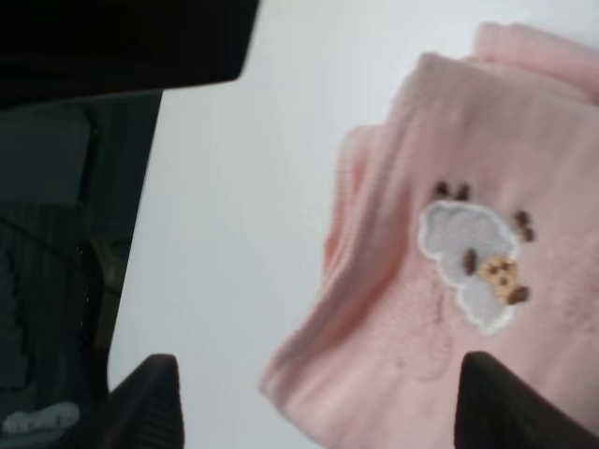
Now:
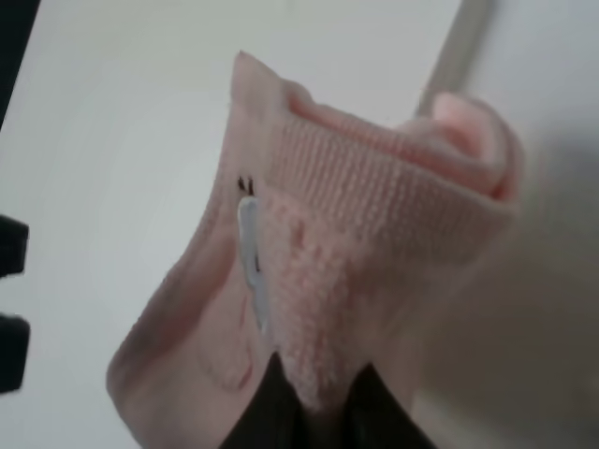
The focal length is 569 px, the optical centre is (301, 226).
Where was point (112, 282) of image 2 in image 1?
[343, 73]
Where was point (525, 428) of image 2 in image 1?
out of view
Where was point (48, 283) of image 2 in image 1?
[257, 93]
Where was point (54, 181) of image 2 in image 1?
out of view
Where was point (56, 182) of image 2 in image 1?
out of view
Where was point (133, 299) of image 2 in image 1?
[375, 92]
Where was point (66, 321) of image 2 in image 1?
[282, 138]
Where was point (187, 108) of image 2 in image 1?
out of view
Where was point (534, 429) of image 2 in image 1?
out of view
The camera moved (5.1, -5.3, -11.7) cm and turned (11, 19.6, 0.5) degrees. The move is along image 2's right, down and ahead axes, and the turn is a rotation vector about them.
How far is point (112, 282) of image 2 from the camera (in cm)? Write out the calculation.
Match in image 1: (343, 73)
Lens distortion: small
Without the rotation = (343, 73) rotated by (-11, -19.6, -0.5) degrees = (145, 184)
Disparity in y = 184 - 282 = -98 px
Pixels from centre = 184 - 226 = -42 px
Depth = (focal length * move down - pixels from centre * move ahead) / disparity = (569 * (-5.3) - (-42) * (-11.7)) / (-98) = (-3015.7 - 491.4) / (-98) = -3507.1 / (-98) = 35.8 cm
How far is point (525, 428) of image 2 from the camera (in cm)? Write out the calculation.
Match in image 1: out of view, so can't triangulate
Estimated depth ~ 20.9 cm
